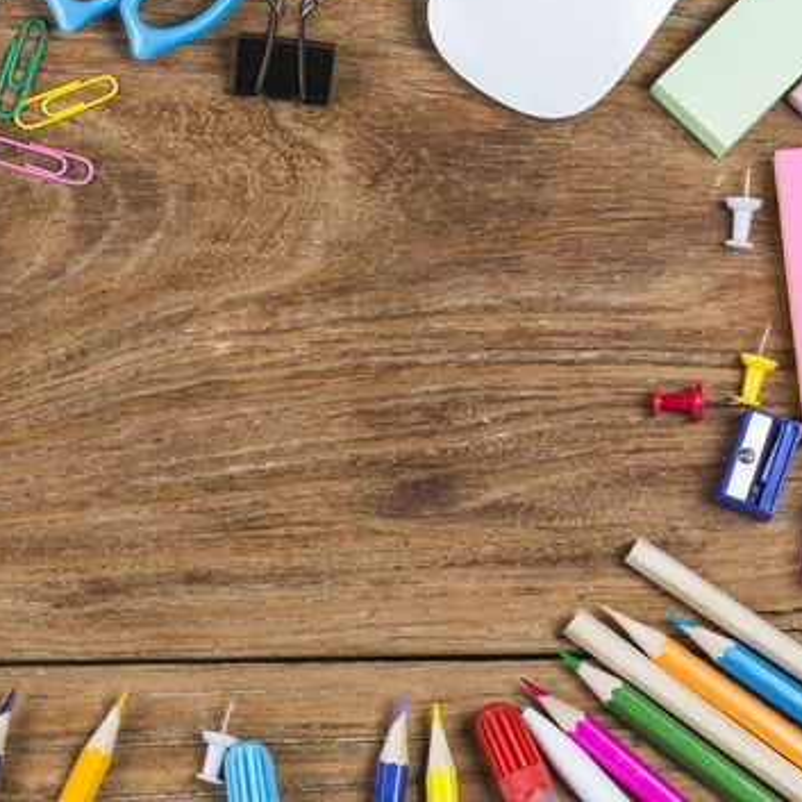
The range from the camera to the green paper clip at (x=26, y=71) is 55.8 cm.
Measured from the camera, the black binder clip at (x=287, y=55) is 55.9 cm away.
The camera sees the pink paper clip at (x=42, y=169) at a depth of 55.7 cm.
From where the picture was taken, the blue pencil sharpener is about 55.2 cm away.
The camera sees the spot at (x=610, y=298) at a depth of 56.4 cm.
